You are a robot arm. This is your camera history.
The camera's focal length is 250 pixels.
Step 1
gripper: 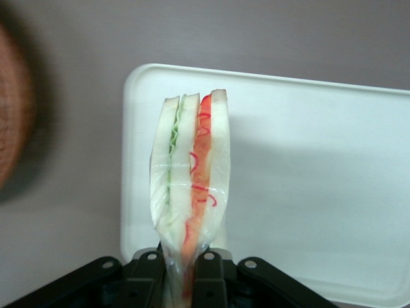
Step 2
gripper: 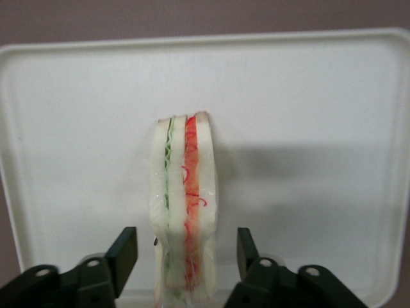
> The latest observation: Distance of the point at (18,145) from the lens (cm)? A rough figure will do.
24 centimeters
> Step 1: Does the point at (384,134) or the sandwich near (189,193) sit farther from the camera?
The point at (384,134)
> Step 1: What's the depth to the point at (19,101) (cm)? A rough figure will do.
25 centimeters
